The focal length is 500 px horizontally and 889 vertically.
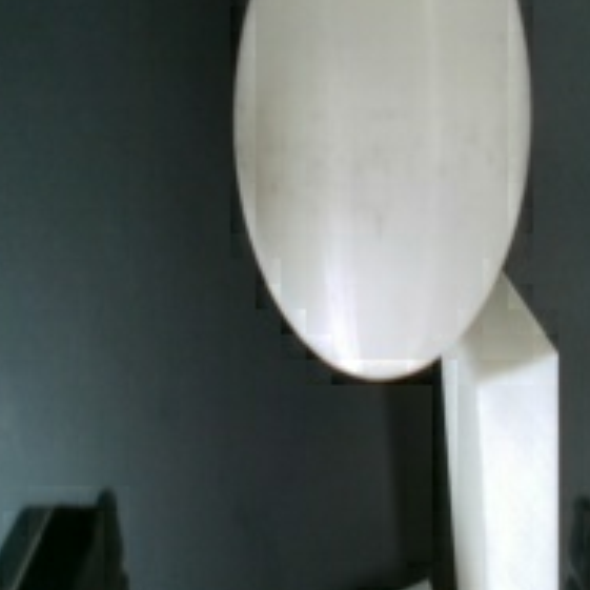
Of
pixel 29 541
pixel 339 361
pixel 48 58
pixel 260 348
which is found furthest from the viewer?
pixel 260 348

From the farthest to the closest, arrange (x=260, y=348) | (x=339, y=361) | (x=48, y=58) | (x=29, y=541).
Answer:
(x=260, y=348), (x=48, y=58), (x=339, y=361), (x=29, y=541)

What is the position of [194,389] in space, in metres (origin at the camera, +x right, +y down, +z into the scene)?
(-0.030, 0.016, 0.152)

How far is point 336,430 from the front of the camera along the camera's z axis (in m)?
0.159

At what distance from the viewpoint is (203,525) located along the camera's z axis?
16.3cm

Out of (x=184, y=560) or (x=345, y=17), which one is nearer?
(x=345, y=17)

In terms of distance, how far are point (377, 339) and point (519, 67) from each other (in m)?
0.037

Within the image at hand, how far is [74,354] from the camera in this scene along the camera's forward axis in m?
0.147

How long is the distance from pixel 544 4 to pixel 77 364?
5.62 inches

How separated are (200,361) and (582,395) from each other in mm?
124

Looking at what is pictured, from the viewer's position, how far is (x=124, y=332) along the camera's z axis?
0.480 ft

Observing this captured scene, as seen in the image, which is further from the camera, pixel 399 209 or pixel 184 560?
pixel 184 560

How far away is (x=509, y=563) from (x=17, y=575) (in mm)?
118

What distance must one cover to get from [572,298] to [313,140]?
4.41 inches

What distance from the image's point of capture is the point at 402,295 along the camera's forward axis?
3.44 inches

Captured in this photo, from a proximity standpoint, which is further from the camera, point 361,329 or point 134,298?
point 134,298

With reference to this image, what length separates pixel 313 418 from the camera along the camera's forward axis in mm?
157

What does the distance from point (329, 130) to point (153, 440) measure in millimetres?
98

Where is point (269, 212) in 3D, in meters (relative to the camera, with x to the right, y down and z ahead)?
(-0.005, -0.008, 0.091)

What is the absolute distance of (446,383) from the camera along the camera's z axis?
15.2 centimetres

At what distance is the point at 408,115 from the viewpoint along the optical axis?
7.8cm

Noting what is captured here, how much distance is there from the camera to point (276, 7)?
87mm

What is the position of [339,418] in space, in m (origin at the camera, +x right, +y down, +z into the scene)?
(0.014, 0.022, 0.158)
